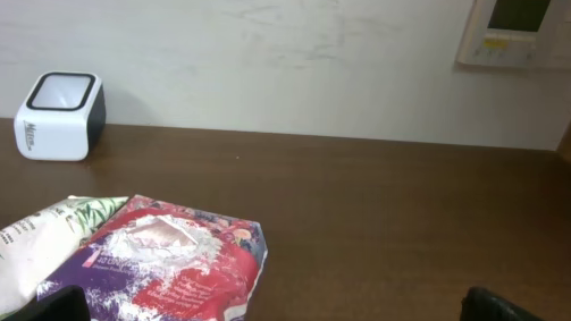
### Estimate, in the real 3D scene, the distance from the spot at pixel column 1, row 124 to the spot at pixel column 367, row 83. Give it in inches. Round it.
23

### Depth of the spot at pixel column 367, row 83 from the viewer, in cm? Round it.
61

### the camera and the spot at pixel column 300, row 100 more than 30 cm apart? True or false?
true

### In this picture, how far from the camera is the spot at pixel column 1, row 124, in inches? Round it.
22

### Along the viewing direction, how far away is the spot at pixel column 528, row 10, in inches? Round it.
22

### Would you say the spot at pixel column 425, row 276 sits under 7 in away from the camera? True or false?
false

